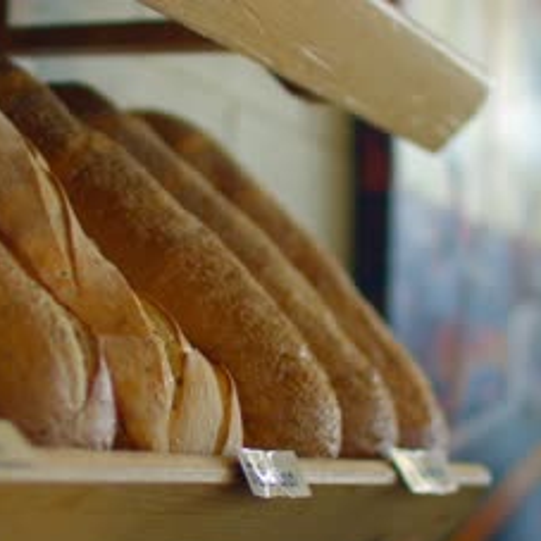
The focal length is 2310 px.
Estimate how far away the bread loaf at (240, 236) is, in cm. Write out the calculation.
Endpoints: (80, 83), (376, 454)
Physical size ~ 27.4 cm
Apparent size = sqrt((376 - 80)**2 + (454 - 83)**2) = 475 px
Depth = focal length * physical size / apparent size = 2310 * 27.4 / 475 = 133.3 cm
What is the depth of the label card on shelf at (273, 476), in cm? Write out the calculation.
Endpoints: (238, 450), (311, 495)
Physical size ~ 4.1 cm
Apparent size = sqrt((311 - 238)**2 + (495 - 450)**2) = 86 px
Depth = focal length * physical size / apparent size = 2310 * 4.1 / 86 = 110.1 cm
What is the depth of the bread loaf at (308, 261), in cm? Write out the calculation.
Endpoints: (178, 116), (448, 449)
Physical size ~ 26.7 cm
Apparent size = sqrt((448 - 178)**2 + (449 - 116)**2) = 429 px
Depth = focal length * physical size / apparent size = 2310 * 26.7 / 429 = 143.8 cm
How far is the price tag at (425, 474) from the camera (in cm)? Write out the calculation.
Endpoints: (385, 450), (457, 489)
Physical size ~ 4.6 cm
Apparent size = sqrt((457 - 385)**2 + (489 - 450)**2) = 82 px
Depth = focal length * physical size / apparent size = 2310 * 4.6 / 82 = 129.6 cm
